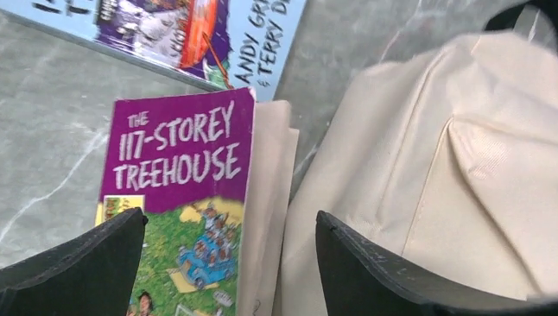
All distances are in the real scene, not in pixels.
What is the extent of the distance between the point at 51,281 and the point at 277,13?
0.245 metres

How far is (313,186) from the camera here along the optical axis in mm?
261

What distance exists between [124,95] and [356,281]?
9.05 inches

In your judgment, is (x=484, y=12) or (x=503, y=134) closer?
(x=503, y=134)

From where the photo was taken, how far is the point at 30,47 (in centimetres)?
25.2

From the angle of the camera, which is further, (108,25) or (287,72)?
(287,72)

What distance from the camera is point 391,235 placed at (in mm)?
225

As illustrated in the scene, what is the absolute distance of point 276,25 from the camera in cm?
27.5

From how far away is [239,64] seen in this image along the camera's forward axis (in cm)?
26.8

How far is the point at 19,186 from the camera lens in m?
0.246

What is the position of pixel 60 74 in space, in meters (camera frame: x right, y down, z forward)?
(-0.157, -0.060, 0.256)

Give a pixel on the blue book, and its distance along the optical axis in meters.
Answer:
(165, 9), 0.258 meters

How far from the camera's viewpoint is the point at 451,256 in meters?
0.236

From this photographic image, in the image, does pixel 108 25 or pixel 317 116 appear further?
pixel 317 116

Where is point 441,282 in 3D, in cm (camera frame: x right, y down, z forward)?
(3.5, 2.7, 8.3)

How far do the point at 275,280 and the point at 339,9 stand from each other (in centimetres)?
21.7

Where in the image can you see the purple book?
[176, 164]

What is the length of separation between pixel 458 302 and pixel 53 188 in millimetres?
268

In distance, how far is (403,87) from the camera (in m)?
0.242
